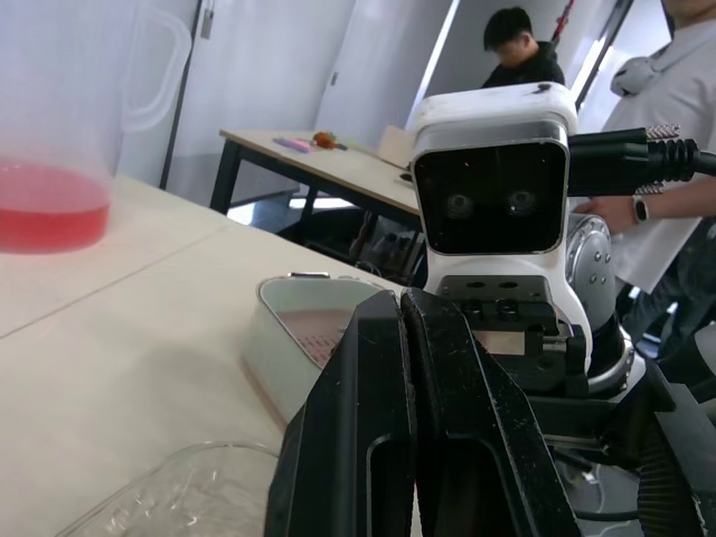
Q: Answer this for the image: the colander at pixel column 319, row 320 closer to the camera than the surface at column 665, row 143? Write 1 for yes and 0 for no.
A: 0
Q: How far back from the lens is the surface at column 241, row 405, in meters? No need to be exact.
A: It's 0.33 m away.
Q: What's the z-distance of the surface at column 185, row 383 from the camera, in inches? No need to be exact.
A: I'd estimate 13 in.
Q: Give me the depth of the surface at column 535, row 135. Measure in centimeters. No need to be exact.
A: Maybe 11 cm.
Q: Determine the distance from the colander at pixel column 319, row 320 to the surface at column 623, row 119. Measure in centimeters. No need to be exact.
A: It comes to 100 cm.
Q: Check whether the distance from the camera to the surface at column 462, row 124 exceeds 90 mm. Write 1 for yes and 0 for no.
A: 1
